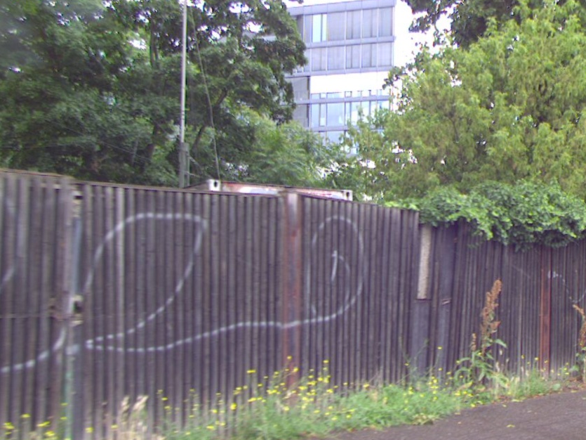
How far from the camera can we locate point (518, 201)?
810cm

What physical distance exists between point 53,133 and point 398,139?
18172 millimetres

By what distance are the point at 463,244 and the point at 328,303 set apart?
6.26ft

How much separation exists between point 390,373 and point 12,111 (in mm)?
19175

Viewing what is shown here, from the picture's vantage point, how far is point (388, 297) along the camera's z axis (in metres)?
7.09

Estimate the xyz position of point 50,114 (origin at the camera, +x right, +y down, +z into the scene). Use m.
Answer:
(-7.22, -3.00, 22.55)

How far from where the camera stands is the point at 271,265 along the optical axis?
626cm

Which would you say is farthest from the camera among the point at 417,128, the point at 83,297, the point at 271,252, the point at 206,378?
the point at 417,128

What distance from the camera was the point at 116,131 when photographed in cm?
2230

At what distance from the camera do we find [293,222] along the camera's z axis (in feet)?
21.3

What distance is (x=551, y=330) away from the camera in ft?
28.7

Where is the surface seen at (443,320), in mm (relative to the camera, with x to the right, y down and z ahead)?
(1684, 1076, 7565)

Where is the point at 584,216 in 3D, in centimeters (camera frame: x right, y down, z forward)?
(361, -5, 825)

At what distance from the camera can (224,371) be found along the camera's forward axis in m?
5.97

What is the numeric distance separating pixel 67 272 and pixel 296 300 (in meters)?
2.08

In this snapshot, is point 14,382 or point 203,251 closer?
point 14,382

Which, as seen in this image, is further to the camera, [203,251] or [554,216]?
[554,216]

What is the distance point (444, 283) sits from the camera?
24.8ft

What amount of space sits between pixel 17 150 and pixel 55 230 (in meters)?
22.6

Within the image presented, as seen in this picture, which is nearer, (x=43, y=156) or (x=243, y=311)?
(x=243, y=311)

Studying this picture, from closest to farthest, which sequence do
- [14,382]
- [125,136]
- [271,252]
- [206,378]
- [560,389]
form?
1. [14,382]
2. [206,378]
3. [271,252]
4. [560,389]
5. [125,136]

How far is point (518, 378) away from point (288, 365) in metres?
3.45

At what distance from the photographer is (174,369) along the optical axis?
5.70 meters
